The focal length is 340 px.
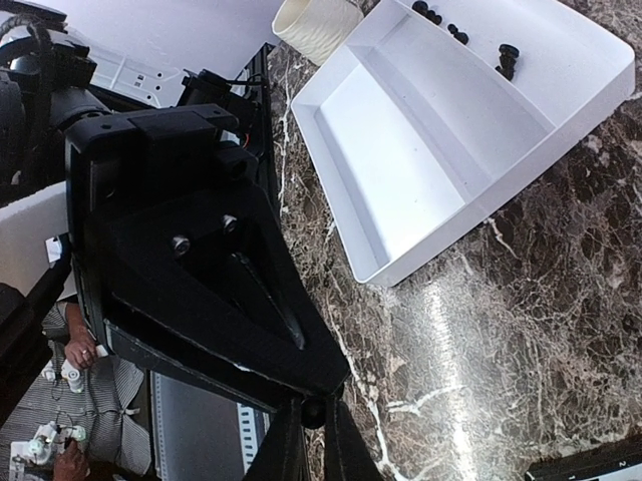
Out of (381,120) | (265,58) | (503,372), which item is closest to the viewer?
(503,372)

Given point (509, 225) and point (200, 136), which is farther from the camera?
point (509, 225)

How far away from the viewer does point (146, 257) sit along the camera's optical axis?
8.9 cm

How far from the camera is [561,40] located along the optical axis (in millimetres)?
191

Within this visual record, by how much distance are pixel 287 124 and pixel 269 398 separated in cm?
43.0

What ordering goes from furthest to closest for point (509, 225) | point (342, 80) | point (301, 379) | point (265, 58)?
point (265, 58) > point (342, 80) > point (509, 225) > point (301, 379)

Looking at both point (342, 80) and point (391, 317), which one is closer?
point (391, 317)

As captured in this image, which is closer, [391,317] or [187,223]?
[187,223]

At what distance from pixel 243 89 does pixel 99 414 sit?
1023 millimetres

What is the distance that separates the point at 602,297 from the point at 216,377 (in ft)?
0.702

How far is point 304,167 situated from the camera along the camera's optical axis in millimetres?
414

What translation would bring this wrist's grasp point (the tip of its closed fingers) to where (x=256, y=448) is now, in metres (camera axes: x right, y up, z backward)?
(-0.067, -0.199, -0.268)

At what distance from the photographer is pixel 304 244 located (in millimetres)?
381

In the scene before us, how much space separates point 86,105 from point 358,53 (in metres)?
0.320

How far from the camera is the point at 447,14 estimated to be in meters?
0.284

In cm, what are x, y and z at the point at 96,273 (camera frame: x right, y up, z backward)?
(-6.7, -1.0, -9.3)

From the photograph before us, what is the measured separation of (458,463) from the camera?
0.196 meters

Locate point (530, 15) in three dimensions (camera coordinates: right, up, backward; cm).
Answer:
(19.1, 19.8, -21.3)

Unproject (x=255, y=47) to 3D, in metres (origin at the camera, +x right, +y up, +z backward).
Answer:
(-0.119, 0.412, -0.645)

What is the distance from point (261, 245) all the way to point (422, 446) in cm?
21.1

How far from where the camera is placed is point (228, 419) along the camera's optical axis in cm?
41.9

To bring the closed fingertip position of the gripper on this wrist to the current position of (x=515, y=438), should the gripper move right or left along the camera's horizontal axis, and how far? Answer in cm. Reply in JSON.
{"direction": "right", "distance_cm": 13.3}

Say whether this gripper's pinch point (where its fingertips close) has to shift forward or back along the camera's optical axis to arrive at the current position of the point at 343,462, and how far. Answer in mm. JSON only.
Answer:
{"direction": "back", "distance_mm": 31}

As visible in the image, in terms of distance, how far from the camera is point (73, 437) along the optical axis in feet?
2.532

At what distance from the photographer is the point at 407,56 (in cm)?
31.7

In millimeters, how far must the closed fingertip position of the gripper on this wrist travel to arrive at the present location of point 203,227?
68

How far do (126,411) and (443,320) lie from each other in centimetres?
105.9
